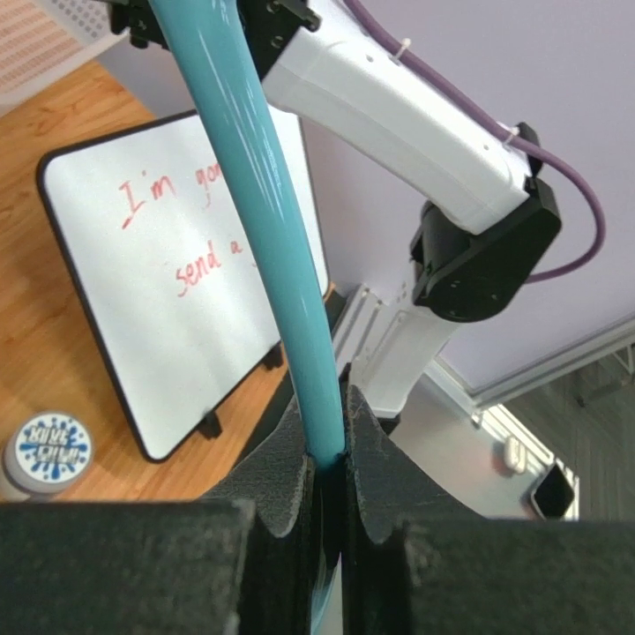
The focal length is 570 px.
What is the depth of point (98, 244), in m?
0.47
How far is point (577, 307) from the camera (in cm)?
84.9
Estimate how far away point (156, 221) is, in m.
0.53
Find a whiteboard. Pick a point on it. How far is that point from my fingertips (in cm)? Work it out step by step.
Where the fingertips would meet: pixel (331, 396), depth ~ 14.9 cm
Whiteboard: pixel (139, 208), depth ~ 51.3 cm
Forward = object depth - fingertip depth = 51.3 - 14.9 = 36.4 cm
Right of the fingertips ~ -17.4 cm
Down from the fingertips ~ -12.2 cm
Distance = sqrt(forward**2 + right**2 + down**2) = sqrt(36.4**2 + (-17.4)**2 + (-12.2)**2) = 42.1 cm
